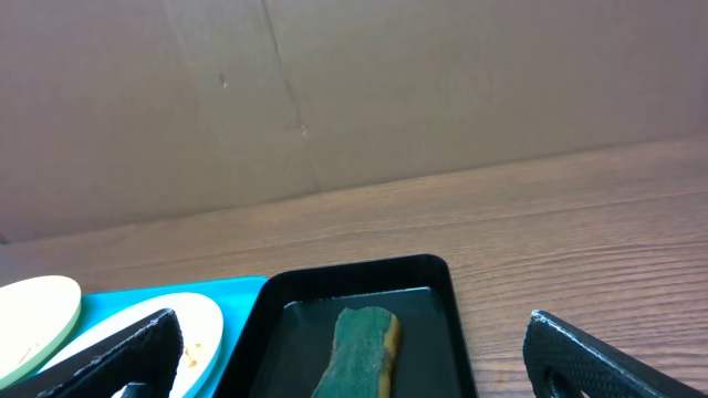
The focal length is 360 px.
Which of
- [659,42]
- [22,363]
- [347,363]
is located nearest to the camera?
[347,363]

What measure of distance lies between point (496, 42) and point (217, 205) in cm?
55.2

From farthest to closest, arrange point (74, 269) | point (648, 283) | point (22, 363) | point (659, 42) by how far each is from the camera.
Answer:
1. point (74, 269)
2. point (659, 42)
3. point (22, 363)
4. point (648, 283)

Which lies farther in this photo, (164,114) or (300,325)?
(164,114)

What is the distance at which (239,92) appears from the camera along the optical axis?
0.580m

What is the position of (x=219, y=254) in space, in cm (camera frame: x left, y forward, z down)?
(19.5, 53.4, 8.6)

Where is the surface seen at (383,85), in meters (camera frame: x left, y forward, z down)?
(-0.050, 0.555, -0.173)

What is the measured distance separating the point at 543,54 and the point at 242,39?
1.460ft

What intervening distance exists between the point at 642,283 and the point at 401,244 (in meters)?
0.240

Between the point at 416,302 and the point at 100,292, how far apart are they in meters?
0.453

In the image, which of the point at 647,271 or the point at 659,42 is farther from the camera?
the point at 659,42

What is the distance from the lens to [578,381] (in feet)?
0.242

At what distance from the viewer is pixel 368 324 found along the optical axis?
0.302m

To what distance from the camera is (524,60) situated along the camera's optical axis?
521mm

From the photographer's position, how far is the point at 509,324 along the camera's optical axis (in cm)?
30.8

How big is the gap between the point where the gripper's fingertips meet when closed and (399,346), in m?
0.231

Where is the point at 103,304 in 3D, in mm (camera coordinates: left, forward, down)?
(321, 462, 139)

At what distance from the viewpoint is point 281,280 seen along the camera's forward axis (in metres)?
0.373

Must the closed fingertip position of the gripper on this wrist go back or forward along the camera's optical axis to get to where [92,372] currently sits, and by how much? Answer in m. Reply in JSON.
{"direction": "back", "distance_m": 0.031}

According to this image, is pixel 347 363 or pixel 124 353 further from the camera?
pixel 347 363

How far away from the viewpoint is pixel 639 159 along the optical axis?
0.514 m

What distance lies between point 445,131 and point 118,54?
539 mm

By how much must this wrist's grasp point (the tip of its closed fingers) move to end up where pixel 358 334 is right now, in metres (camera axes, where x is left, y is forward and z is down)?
(-0.007, 0.201, 0.078)

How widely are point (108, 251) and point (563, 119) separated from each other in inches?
31.29

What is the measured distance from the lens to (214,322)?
36.3 cm

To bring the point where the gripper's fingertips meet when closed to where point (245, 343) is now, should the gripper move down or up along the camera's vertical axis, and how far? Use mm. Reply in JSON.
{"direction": "down", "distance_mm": 92}

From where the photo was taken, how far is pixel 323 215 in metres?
0.578
